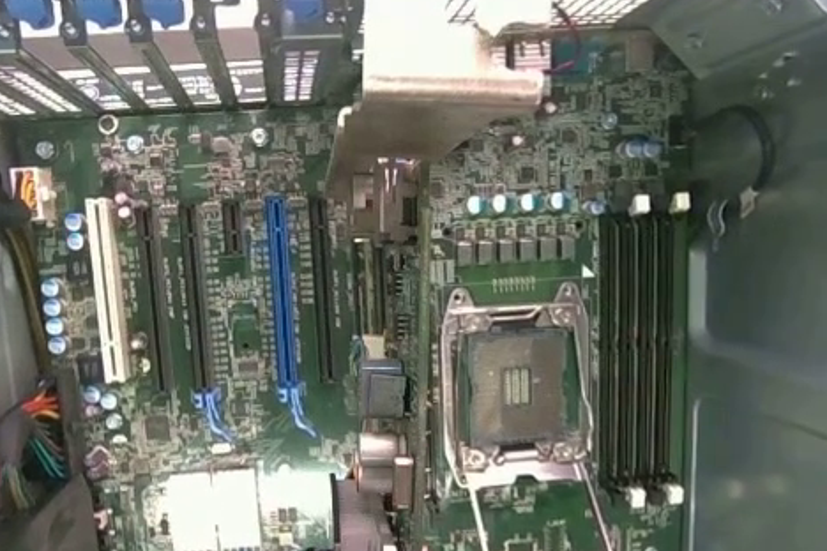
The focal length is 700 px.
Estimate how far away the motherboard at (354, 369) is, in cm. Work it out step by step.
Actual size ~ 30.4 cm
Edge pixels: (84, 408), (682, 323)
Size in pixels = sqrt((682 - 84)**2 + (408 - 323)**2) = 604 px
Depth = focal length * actual size / size in pixels = 700 * 30.4 / 604 = 35.2 cm
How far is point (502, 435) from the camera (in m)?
0.356
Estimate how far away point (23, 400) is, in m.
0.301
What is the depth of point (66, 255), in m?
0.330
